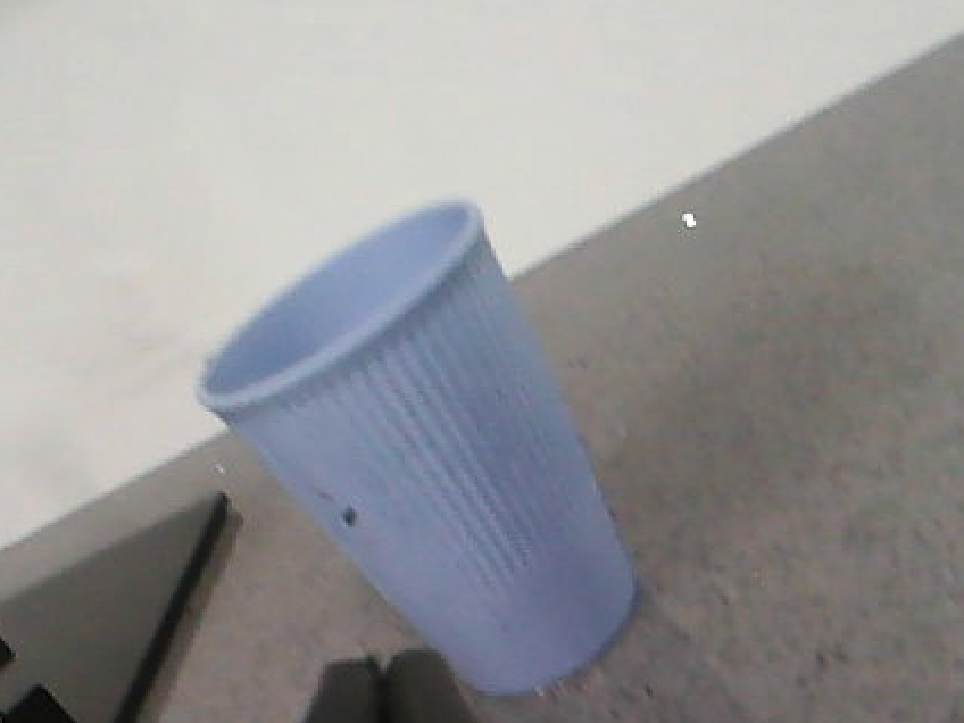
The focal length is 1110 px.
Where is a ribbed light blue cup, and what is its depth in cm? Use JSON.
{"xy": [389, 389], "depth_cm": 24.3}
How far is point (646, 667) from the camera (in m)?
0.273
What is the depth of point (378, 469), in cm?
25.3
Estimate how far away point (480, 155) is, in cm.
54.9
